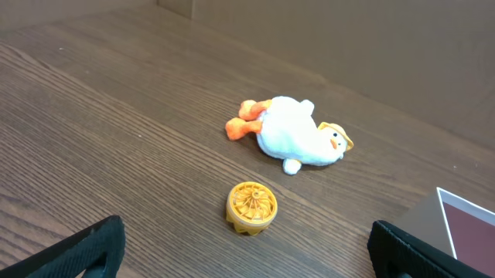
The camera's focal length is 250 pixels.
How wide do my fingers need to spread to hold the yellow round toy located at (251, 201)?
Roughly 5.0 cm.
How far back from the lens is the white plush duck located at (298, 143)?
Roughly 30.9 cm.
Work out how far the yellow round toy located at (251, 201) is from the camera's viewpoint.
Roughly 25.1 cm.
